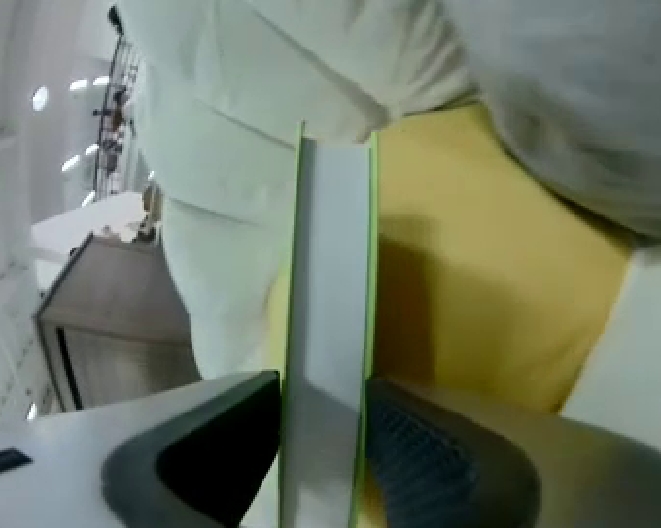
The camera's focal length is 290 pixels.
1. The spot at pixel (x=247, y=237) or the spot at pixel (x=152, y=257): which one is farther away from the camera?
The spot at pixel (x=152, y=257) is deeper.
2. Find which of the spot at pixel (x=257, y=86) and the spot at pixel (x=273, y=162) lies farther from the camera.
I think the spot at pixel (x=273, y=162).
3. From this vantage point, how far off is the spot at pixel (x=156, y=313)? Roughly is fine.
30 in from the camera.
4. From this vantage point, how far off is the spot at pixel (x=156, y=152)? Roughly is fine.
Maybe 15 in.
